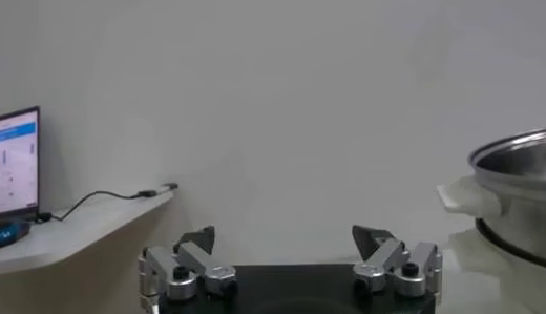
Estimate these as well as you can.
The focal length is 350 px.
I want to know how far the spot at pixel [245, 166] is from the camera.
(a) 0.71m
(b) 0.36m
a
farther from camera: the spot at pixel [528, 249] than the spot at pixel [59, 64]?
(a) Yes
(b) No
b
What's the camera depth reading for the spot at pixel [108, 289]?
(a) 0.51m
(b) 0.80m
b
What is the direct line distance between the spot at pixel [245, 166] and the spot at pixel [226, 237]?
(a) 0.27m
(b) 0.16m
b
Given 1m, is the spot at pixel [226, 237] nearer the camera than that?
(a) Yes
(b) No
a
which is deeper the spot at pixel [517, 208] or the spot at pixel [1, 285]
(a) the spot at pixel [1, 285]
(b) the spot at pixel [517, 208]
a
